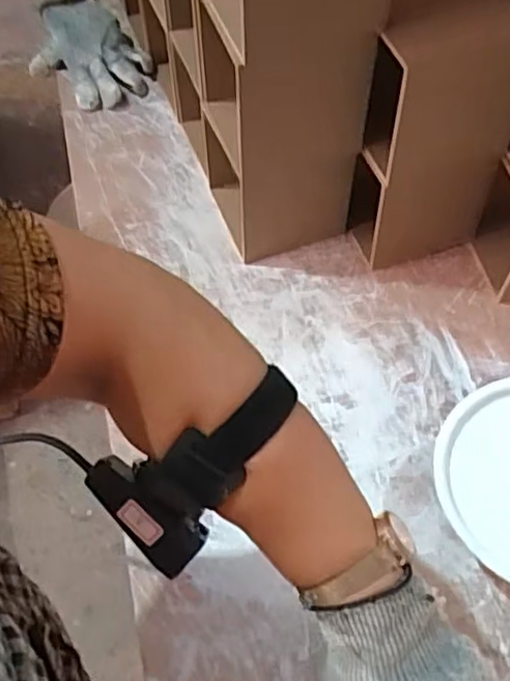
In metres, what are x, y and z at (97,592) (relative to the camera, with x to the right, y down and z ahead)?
(-0.282, 0.453, 1.186)

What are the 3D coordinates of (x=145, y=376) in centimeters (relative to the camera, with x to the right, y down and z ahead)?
(-4.7, 1.6, 29.3)

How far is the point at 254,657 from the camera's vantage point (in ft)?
1.570

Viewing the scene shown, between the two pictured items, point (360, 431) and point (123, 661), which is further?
point (123, 661)

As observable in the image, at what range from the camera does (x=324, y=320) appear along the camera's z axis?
25.58 inches

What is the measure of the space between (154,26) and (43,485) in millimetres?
842

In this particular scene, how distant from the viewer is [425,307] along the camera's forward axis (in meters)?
0.655

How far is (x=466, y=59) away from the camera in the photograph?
0.523 m

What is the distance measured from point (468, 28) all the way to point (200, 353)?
14.16 inches

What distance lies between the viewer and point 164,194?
0.764m

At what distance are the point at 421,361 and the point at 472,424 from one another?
0.111 m

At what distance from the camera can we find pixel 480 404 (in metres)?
0.534

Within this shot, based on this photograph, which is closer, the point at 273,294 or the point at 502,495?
the point at 502,495

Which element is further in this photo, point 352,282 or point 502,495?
point 352,282

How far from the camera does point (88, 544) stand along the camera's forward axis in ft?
4.012

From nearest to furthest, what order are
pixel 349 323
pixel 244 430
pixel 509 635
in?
pixel 244 430 < pixel 509 635 < pixel 349 323

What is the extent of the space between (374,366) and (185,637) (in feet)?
0.932

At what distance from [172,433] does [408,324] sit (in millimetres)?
383

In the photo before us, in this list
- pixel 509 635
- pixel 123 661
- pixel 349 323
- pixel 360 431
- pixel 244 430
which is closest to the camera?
pixel 244 430

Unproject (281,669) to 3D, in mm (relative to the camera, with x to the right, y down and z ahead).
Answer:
(19, 234, 471)

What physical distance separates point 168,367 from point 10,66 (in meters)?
2.270

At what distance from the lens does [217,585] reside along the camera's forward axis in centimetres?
50.8

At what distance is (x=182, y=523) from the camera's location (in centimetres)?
33.9
